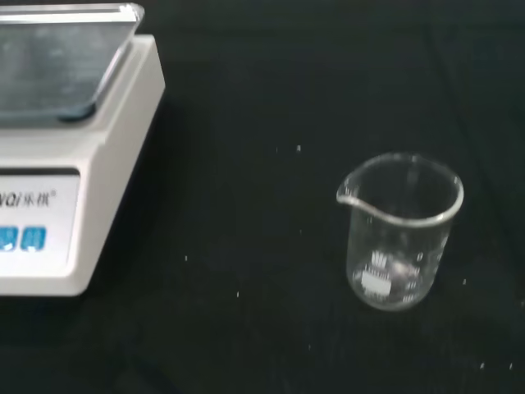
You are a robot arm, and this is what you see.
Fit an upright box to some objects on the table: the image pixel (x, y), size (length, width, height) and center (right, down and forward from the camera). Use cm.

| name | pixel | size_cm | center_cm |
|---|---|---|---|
| clear glass beaker | [404, 205] | [5.2, 4.9, 7.6] | [7.3, 2.2, 27.3] |

